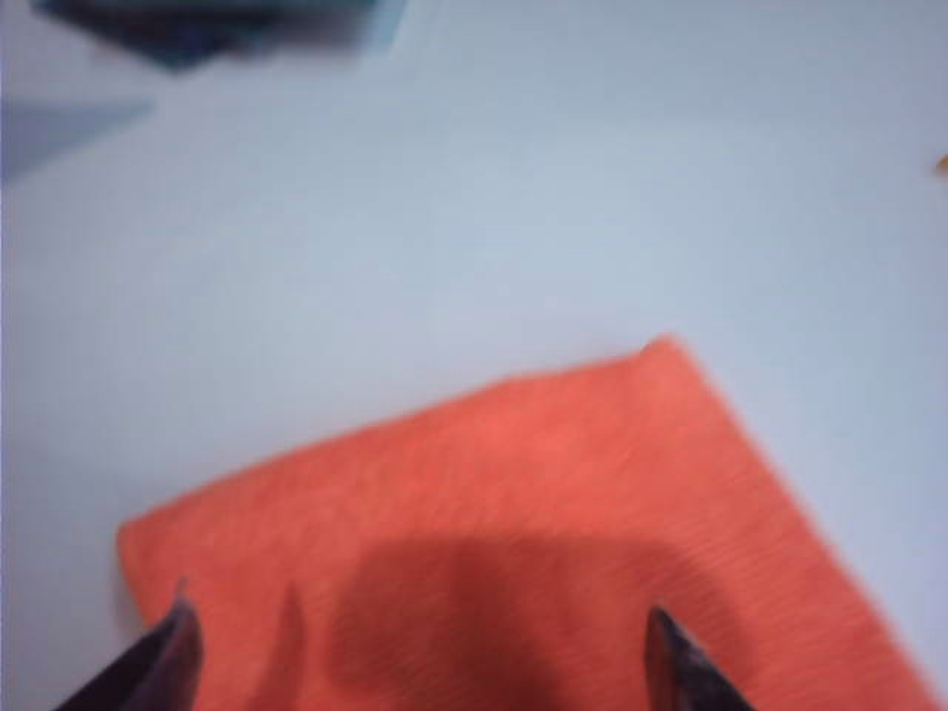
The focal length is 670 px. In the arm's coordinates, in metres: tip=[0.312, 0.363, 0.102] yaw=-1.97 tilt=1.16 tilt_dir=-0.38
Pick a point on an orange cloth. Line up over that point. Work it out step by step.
Orange cloth: at (468, 554)
Where the gripper would land: (449, 678)
Error right in the image ~ 0.003 m
Error up in the image ~ 0.024 m
Image right, in the arm's axes = (cos(yaw), sin(yaw)) = (cos(-1.97), sin(-1.97)) = (-0.389, -0.921)
Image up, in the arm's axes = (-sin(yaw), cos(yaw)) = (0.921, -0.389)
Move = error right * image right + error up * image up = 0.003 * (-0.389, -0.921) + 0.024 * (0.921, -0.389) = (0.021, -0.012) m
Goal = tip + move = (0.312, 0.363) + (0.021, -0.012) = (0.333, 0.351) m
Length of the move = sqrt(0.021**2 + (-0.012)**2) = 0.024 m
Lined up before the move (within 0.02 m)? 0.024 >= 0.02, so no
